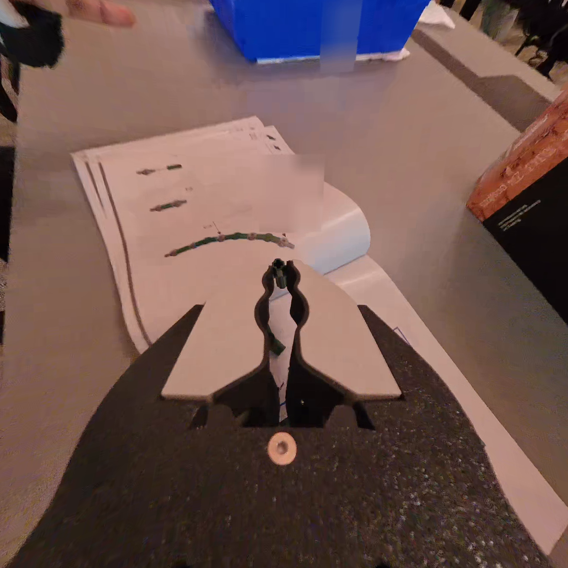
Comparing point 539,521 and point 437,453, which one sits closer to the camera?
point 437,453

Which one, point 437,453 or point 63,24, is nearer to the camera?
point 437,453

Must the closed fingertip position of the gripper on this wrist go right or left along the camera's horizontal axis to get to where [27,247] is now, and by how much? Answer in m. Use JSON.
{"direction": "left", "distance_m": 0.176}

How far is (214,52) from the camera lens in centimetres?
31.1

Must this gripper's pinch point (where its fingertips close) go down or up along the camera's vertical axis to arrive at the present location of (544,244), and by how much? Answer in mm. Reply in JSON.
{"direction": "up", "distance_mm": 22}

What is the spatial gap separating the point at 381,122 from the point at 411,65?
0.599 ft

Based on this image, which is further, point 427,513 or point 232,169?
point 232,169

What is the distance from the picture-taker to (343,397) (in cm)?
6.3

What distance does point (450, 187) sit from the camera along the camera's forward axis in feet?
0.835

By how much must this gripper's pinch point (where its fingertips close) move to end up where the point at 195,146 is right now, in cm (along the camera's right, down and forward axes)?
(-8.4, -12.2, 8.7)

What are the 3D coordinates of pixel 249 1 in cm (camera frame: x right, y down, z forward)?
(-3.7, -30.2, 25.5)

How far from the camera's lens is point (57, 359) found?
0.138 m

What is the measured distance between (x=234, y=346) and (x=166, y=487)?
3.7 centimetres

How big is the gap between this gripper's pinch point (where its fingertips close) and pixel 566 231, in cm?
22.1

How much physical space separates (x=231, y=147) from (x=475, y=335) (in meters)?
0.269

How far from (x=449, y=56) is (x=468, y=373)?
532 millimetres

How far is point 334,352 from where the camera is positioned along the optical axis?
7.5 cm

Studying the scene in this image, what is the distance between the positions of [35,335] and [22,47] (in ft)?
0.570

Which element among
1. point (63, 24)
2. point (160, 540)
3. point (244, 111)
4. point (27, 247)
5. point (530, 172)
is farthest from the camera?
point (63, 24)

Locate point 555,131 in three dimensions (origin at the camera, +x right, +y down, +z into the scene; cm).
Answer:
(19.7, -11.1, 17.3)

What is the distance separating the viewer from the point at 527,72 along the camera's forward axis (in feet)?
1.372

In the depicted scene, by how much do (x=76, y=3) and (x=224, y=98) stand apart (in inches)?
5.44

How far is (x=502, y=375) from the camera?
0.556 ft

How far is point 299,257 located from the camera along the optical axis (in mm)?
169

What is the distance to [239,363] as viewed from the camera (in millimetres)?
71

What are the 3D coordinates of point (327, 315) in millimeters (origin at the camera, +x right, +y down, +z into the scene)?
(16, 12, 89)

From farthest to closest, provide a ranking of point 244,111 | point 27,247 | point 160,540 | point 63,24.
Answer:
point 63,24, point 244,111, point 27,247, point 160,540
